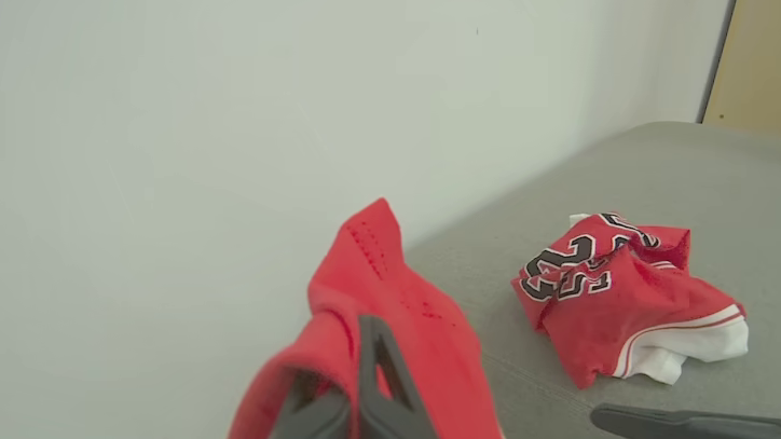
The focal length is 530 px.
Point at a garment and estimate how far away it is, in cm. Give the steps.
Position in the image: (632, 318)
Endpoints: (573, 226), (678, 376)
Span in pixels = √((678 - 573)² + (376 - 226)²) = 183 px
Real span ≈ 16.2 cm
Distance = focal length × real span / span in pixels = 530 × 16.2 / 183 = 46.9 cm
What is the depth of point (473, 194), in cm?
89.3
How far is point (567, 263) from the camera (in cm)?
45.9
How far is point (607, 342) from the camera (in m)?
0.46
